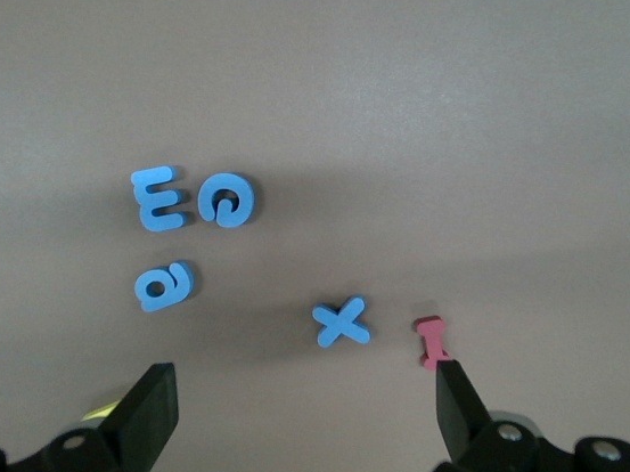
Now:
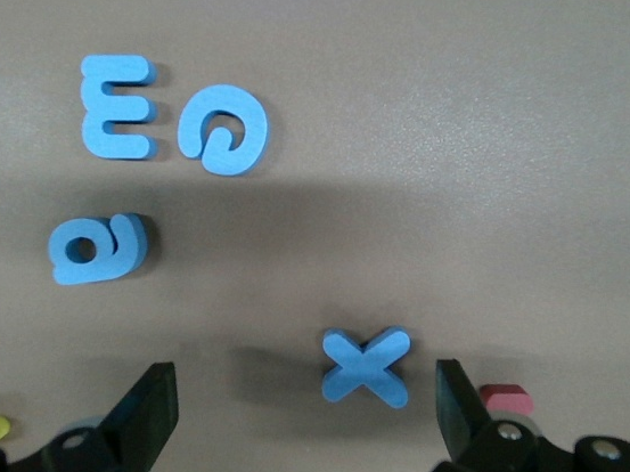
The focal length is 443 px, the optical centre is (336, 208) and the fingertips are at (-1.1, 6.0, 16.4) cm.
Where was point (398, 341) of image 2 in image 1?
[357, 304]
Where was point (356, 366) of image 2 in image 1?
[335, 323]
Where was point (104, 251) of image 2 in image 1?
[169, 286]
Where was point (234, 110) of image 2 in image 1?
[229, 187]
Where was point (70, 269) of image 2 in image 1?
[151, 301]
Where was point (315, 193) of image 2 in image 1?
[289, 226]
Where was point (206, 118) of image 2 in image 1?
[214, 195]
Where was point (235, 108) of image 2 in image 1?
[230, 186]
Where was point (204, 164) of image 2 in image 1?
[218, 223]
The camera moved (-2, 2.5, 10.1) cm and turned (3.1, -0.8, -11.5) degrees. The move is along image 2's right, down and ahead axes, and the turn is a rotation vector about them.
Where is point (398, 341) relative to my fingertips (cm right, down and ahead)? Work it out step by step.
Match in image 1: (357, 304)
Lens distortion: small
Without the rotation = (357, 304) rotated by (-3.1, 0.8, 11.5) degrees = (341, 332)
Shift in x = 341 - 398 = -57 px
Pixels from centre = 341 - 336 = 5 px
Depth = (focal length * move right - pixels from centre * move ahead) / shift = (443 * (-2) - 5 * 10.1) / (-57) = (-886 - 50.5) / (-57) = -936.5 / (-57) = 16.4 cm
Right of the camera = (x - centre x) * depth / focal length = (398 - 336) * 16.4 / 443 = 2.3 cm
Down from the camera = (y - centre y) * depth / focal length = (341 - 208) * 16.4 / 443 = 4.9 cm
Offset = (right, down, depth) - fingertips = (2.3, 4.9, 16.4) - (-1.1, 6.0, 16.4) = (3.4, -1.1, 0.0) cm
If I closed now, would that point be between the fingertips? maybe
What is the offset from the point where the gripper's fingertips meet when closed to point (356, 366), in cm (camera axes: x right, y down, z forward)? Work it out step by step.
Match in image 1: (335, 323)
Lens distortion: small
Without the rotation = (335, 323) rotated by (-3.1, 0.8, 11.5) degrees = (315, 347)
Shift in x = 315 - 356 = -41 px
Pixels from centre = 315 - 336 = -21 px
Depth = (focal length * move right - pixels from centre * move ahead) / shift = (443 * (-2) - (-21) * 10.1) / (-41) = (-886 - (-212.1)) / (-41) = -673.9 / (-41) = 16.4 cm
Right of the camera = (x - centre x) * depth / focal length = (356 - 336) * 16.4 / 443 = 0.7 cm
Down from the camera = (y - centre y) * depth / focal length = (366 - 208) * 16.4 / 443 = 5.8 cm
Offset = (right, down, depth) - fingertips = (0.7, 5.8, 16.4) - (-1.1, 6.0, 16.4) = (1.8, -0.2, 0.0) cm
If I closed now, would that point be between the fingertips? yes
